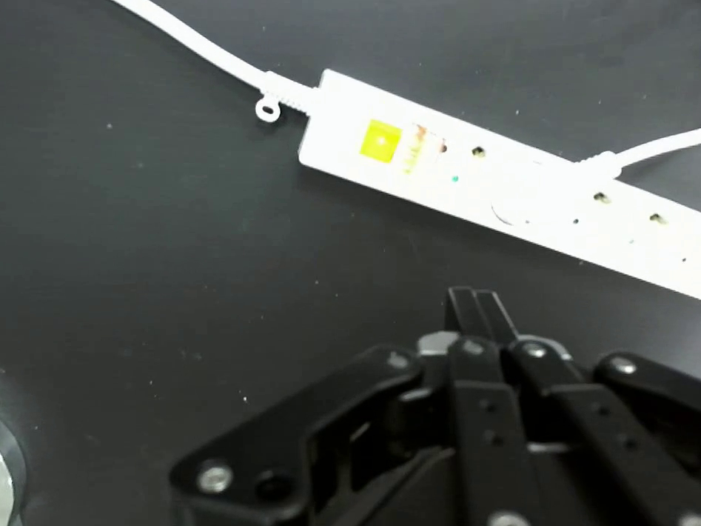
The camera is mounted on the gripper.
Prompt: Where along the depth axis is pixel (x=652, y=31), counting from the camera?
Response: 12.6 in.

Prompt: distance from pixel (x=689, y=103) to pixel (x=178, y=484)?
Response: 14.8 in.

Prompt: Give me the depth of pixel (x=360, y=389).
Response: 4.3 in.

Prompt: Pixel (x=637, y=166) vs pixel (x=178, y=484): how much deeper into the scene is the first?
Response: 10.5 in.

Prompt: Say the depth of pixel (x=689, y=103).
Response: 13.2 in.

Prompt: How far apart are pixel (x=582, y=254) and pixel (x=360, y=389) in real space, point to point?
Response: 10.8 in.

